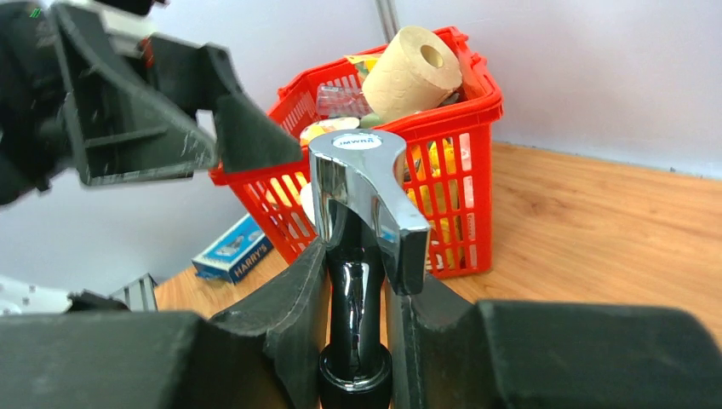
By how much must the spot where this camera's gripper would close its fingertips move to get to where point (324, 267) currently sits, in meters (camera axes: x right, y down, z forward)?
(-0.005, 0.003, -0.030)

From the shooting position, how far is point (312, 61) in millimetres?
797

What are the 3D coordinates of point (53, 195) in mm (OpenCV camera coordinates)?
(-515, -12, 612)

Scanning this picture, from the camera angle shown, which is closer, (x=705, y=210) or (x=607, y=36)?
(x=705, y=210)

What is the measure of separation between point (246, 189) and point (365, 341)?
0.339m

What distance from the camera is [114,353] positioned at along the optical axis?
0.032 m

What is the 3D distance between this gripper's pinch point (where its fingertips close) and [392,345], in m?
0.057

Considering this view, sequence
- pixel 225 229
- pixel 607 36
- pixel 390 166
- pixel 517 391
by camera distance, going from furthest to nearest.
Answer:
1. pixel 225 229
2. pixel 607 36
3. pixel 390 166
4. pixel 517 391

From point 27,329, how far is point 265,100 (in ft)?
2.563

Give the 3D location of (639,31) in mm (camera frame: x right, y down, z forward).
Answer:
(389, -236, 498)

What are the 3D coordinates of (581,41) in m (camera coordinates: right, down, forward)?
(0.350, -0.251, 0.563)

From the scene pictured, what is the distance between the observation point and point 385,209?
0.081 m

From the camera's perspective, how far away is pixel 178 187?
2.370 ft

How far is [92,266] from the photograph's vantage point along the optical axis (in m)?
0.678

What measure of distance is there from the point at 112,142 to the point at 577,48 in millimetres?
647

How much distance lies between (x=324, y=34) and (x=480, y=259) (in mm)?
600

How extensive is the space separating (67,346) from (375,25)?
93.4 centimetres

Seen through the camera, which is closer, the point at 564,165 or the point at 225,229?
the point at 564,165

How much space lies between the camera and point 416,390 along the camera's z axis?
6.6cm

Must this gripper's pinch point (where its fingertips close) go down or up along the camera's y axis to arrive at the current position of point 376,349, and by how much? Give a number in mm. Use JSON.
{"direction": "down", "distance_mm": 25}

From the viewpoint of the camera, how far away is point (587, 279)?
41.8cm

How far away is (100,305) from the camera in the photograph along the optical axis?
41.9 centimetres

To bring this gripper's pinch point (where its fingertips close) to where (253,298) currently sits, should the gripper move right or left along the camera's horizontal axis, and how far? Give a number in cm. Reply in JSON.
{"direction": "left", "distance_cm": 1.9}

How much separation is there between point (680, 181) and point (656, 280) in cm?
20.3

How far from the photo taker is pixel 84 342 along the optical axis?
33 millimetres

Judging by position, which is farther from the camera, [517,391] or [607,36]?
[607,36]

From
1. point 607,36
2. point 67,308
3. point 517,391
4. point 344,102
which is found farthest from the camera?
point 344,102
